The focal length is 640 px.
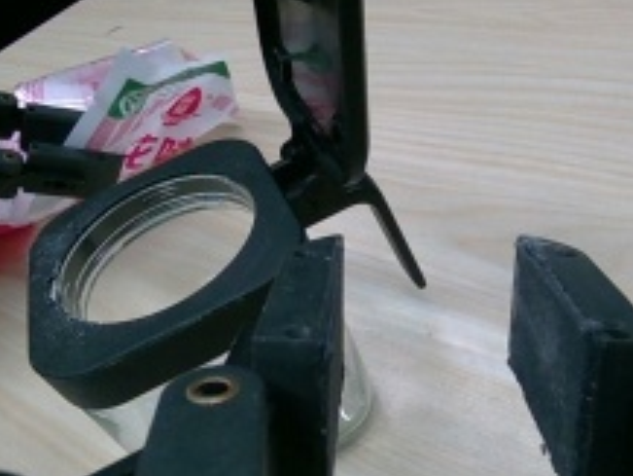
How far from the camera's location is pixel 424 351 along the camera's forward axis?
22.3 centimetres

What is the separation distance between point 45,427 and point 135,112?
0.141 m

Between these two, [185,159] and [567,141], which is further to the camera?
[567,141]

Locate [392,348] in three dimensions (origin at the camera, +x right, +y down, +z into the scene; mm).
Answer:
(28, 40, 228)

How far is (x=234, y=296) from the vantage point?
151 mm

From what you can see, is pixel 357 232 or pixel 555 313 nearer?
pixel 555 313

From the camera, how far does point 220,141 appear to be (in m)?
0.203

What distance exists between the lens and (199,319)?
0.150 meters

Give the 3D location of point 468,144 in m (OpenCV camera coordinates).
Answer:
(0.073, -0.045, 0.301)

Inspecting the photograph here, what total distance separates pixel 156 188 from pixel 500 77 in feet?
0.693

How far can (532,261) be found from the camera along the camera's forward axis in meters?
0.093

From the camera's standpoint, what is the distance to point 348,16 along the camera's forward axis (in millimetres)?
124

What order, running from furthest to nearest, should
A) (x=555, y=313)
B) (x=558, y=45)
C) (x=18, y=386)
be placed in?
(x=558, y=45)
(x=18, y=386)
(x=555, y=313)

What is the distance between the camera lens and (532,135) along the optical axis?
0.291m

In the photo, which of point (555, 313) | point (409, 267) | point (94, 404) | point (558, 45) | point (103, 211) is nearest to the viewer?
point (555, 313)

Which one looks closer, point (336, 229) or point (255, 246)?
point (255, 246)

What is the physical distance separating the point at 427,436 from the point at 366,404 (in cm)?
2.2

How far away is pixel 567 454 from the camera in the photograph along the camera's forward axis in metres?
0.078

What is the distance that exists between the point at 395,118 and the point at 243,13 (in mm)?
219

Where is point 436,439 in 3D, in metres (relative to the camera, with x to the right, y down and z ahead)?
(0.038, 0.064, 0.197)

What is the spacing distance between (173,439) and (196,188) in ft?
0.473

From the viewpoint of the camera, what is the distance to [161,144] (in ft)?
1.052
